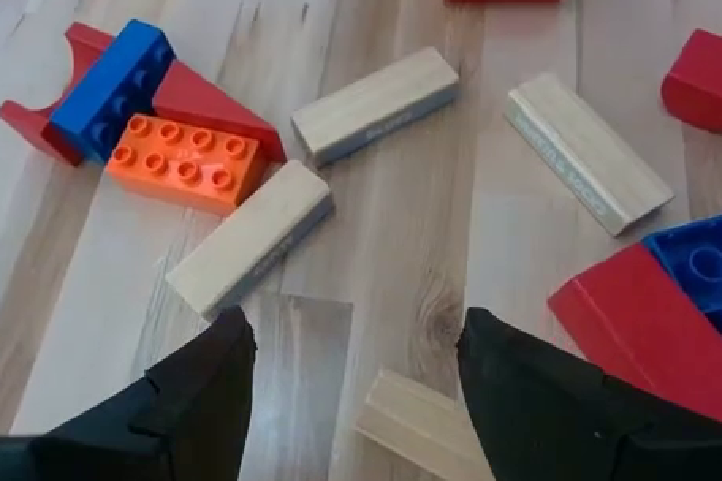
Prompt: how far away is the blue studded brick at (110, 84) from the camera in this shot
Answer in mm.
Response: 231 mm

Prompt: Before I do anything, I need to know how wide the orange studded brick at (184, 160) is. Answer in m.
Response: 0.033 m

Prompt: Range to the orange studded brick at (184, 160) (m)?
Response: 0.223 m

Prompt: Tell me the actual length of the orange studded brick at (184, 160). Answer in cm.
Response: 6.8 cm

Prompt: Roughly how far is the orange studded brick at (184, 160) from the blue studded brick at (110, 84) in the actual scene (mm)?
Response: 52 mm

